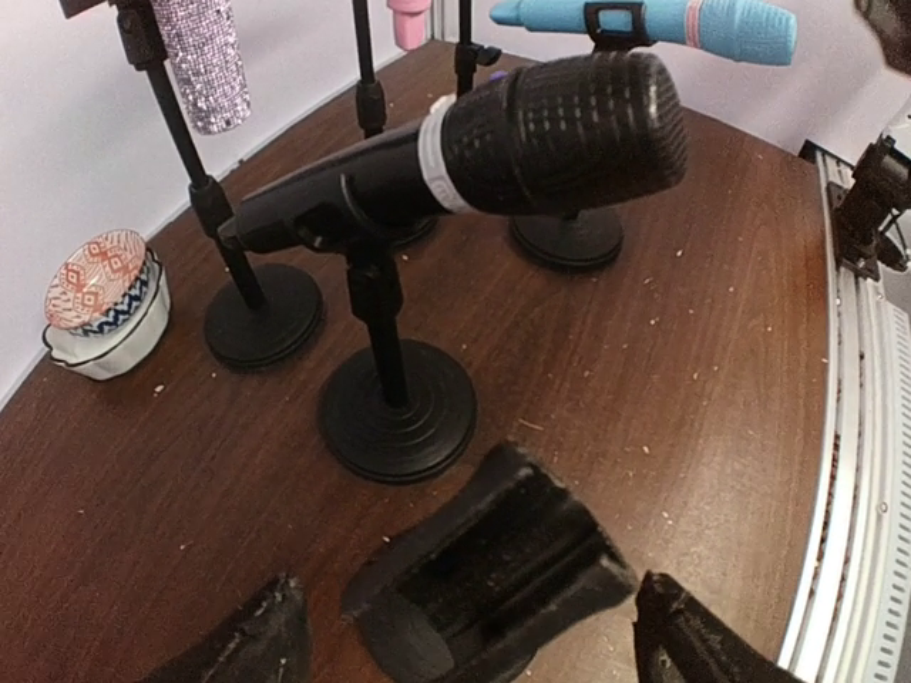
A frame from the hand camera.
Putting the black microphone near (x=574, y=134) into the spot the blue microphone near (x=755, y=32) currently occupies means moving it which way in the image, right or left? right
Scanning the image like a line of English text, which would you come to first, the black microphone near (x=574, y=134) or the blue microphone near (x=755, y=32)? the black microphone
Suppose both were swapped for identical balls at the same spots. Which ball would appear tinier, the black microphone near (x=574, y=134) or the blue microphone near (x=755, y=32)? the blue microphone
